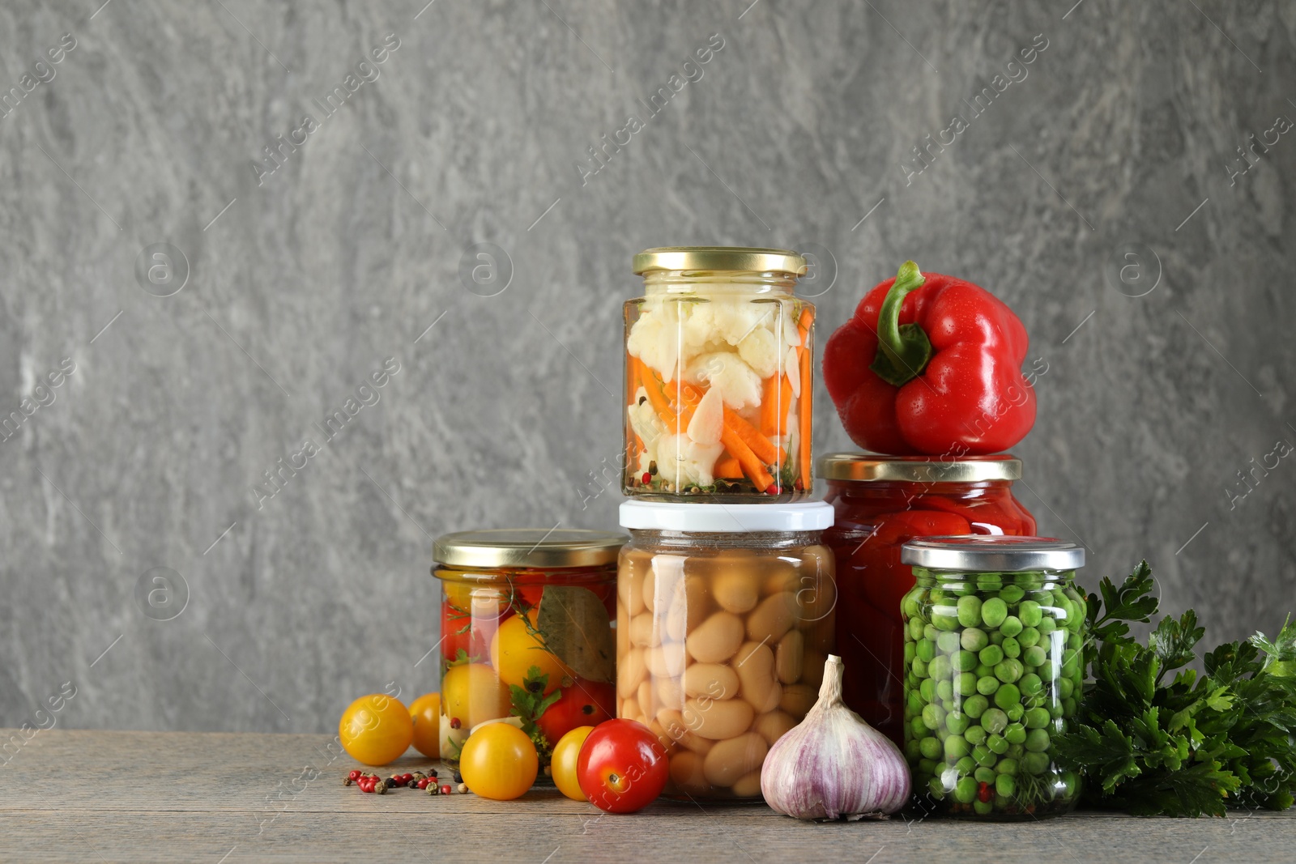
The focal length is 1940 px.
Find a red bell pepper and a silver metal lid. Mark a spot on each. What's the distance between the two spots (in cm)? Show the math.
Red bell pepper: pixel (930, 368), depth: about 85.0 cm
Silver metal lid: pixel (993, 553), depth: about 75.0 cm
Offset across the image: about 7.5 cm
Depth offset = 85.0 - 75.0 = 10.0 cm
Straight-line distance = sqrt(offset across the image^2 + depth offset^2) = sqrt(7.5^2 + 10.0^2) = 12.5 cm
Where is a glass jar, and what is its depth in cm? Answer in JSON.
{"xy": [721, 634], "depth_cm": 78.3}
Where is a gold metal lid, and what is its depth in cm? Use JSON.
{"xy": [918, 469], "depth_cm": 82.7}
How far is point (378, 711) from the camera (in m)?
0.871
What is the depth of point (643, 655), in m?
0.801
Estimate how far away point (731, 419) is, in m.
0.788
